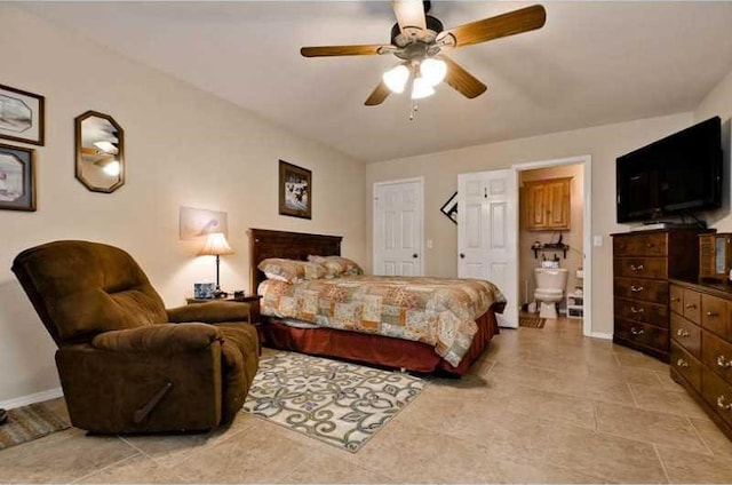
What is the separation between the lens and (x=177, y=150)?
9.95ft

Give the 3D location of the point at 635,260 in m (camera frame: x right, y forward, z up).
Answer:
(2.63, 3.41, -0.17)

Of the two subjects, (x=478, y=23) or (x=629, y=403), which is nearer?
(x=478, y=23)

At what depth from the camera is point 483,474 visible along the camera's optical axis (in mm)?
1503

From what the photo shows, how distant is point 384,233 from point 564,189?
9.66ft

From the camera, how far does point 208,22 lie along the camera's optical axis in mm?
2248

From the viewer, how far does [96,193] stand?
2.51 metres

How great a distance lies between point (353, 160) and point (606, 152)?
3.31 metres

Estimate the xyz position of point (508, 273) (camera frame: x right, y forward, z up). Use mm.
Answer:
(1848, 4535, -408)

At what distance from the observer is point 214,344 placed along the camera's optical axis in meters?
1.70

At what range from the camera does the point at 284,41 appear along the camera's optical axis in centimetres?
244

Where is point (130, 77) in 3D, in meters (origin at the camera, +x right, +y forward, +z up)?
(-1.82, 2.71, 1.28)

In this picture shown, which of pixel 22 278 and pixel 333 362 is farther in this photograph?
pixel 333 362

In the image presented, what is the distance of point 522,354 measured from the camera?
330 cm

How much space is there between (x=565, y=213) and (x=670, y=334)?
317 cm

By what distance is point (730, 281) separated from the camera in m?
2.31

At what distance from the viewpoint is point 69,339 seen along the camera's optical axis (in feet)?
5.60

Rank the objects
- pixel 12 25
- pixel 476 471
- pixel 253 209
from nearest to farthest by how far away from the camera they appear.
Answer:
pixel 476 471 → pixel 12 25 → pixel 253 209

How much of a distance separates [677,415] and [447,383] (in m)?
1.32

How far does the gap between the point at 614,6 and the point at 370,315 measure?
8.46 feet

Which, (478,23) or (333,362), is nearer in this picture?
(478,23)

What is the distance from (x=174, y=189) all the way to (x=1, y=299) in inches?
52.1

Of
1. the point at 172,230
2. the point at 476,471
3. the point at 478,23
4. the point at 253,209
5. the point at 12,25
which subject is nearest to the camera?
the point at 476,471
